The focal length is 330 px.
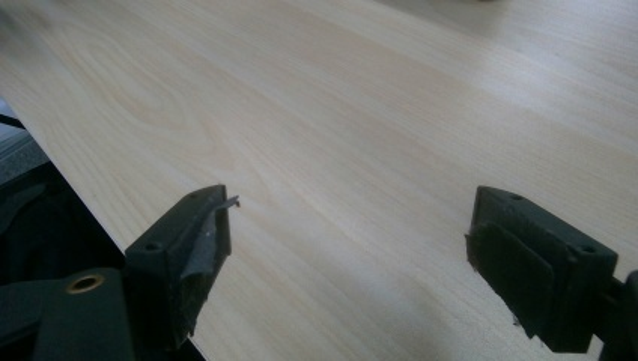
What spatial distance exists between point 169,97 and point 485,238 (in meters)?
0.191

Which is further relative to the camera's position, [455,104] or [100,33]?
[100,33]

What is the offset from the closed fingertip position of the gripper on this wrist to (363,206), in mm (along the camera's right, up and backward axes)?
(12, -6, -39)

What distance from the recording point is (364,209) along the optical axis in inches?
5.92

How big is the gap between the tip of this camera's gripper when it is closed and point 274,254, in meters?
0.048

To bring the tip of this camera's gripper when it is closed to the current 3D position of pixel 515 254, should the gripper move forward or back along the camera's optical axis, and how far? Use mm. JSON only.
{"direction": "back", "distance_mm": 34}

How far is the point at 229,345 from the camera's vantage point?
12.4cm

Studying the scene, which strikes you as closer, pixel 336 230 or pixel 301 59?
pixel 336 230

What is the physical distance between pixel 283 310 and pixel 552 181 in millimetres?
134

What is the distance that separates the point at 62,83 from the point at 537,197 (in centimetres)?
29.0

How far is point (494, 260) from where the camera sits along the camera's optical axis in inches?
3.39

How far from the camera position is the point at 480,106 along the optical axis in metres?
0.178

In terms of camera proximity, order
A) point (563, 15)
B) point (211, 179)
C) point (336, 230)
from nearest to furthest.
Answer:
point (336, 230) → point (211, 179) → point (563, 15)

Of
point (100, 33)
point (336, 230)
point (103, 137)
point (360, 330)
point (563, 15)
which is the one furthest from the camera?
point (100, 33)

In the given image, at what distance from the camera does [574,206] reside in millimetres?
142

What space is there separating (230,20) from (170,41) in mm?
46

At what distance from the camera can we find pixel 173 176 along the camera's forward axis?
0.169 metres

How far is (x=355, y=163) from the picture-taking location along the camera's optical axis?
0.164m

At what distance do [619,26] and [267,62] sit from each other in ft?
0.726

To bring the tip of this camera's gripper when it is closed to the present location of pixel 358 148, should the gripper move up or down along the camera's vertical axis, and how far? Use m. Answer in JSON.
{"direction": "up", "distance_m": 0.023}

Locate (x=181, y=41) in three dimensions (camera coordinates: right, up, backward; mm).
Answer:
(-98, 100, -233)

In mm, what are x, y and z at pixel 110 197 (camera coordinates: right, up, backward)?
(-106, -9, -166)

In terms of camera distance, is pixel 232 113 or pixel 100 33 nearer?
pixel 232 113

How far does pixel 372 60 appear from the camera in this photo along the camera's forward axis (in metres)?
0.205

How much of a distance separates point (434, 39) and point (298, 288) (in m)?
0.177

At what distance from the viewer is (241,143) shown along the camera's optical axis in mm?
177

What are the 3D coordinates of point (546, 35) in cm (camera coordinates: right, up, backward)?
(14.4, 9.1, -20.4)
